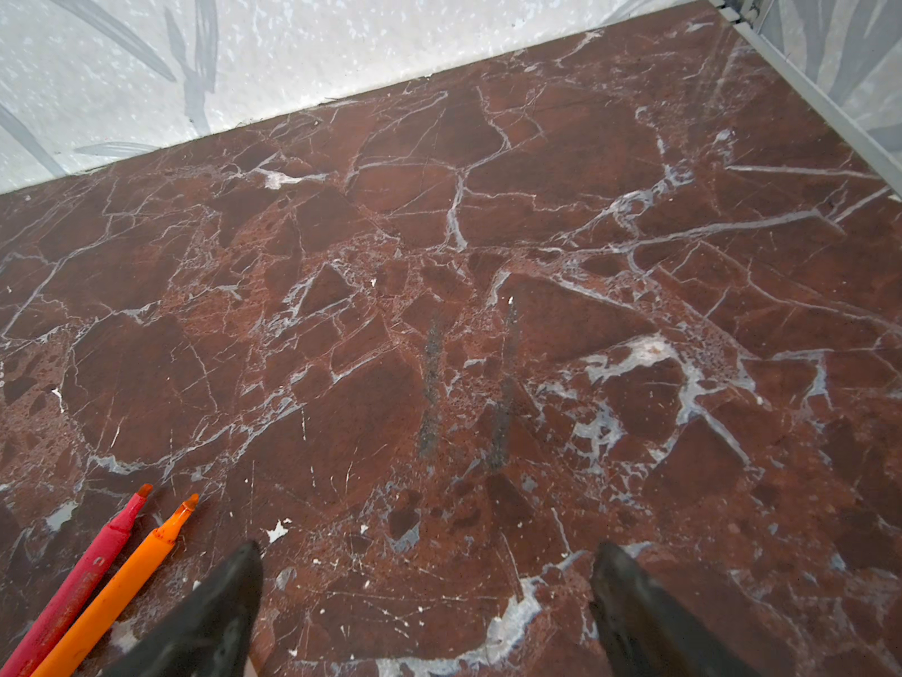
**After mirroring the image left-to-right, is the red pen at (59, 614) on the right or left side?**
right

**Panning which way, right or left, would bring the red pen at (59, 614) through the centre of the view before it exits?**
left

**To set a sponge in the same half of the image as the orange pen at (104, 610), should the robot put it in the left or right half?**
left

